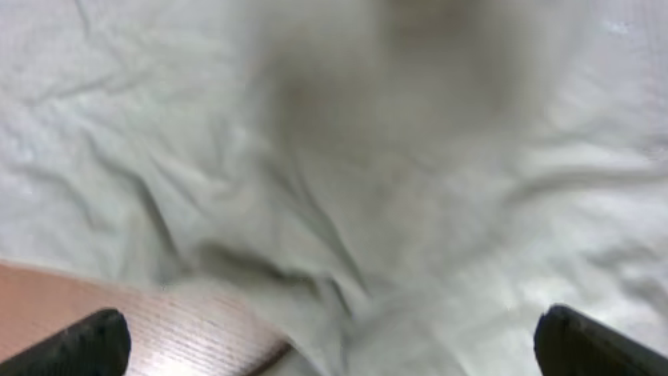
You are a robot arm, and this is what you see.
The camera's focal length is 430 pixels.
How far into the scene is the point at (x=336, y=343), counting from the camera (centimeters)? 24.9 cm
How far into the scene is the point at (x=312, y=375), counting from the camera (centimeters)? 24.6 cm
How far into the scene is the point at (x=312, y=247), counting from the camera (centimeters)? 25.0 cm
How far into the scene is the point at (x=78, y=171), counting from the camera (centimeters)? 23.7 cm
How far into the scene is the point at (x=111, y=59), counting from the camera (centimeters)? 24.2 cm
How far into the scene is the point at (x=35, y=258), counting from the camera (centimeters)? 23.2 cm
